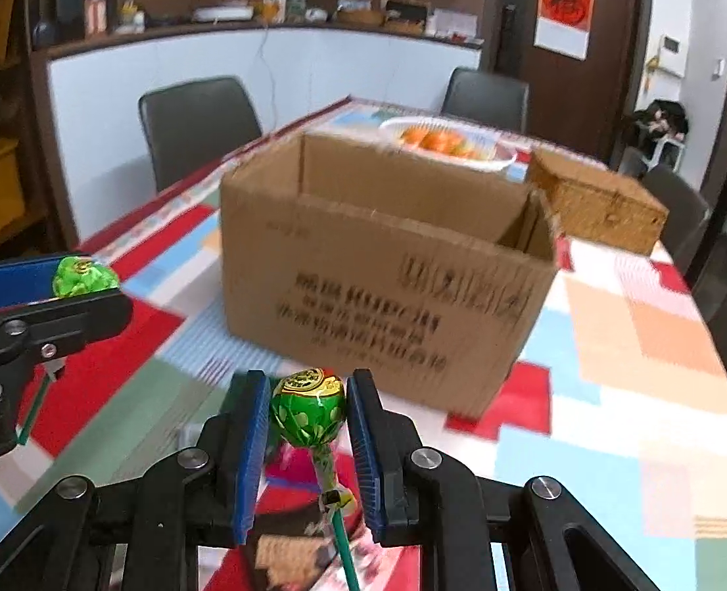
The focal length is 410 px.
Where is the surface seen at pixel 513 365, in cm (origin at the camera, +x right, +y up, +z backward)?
(10.4, -4.9, -26.6)

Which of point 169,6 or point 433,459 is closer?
point 433,459

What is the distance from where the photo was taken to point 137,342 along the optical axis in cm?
33.0

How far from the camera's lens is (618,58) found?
5.883 feet

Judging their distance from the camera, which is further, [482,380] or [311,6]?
[311,6]

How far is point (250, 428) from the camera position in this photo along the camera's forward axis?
8.6cm

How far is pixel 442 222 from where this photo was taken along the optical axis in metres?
0.377

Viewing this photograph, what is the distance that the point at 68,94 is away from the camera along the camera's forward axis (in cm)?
71.8

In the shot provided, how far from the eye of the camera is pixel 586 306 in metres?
0.465

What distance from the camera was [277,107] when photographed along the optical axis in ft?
5.808

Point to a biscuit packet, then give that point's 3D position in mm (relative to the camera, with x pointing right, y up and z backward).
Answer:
(302, 555), at (-30, -153, -201)

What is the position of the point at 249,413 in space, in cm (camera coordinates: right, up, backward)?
(-2.6, -2.8, -9.1)

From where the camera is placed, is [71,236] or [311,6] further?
[311,6]

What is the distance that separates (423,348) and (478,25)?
222.4 centimetres

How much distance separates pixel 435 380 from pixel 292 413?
0.676 feet

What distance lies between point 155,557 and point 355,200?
373 mm

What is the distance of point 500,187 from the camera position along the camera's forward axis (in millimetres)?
342

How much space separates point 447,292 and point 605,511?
0.229 meters
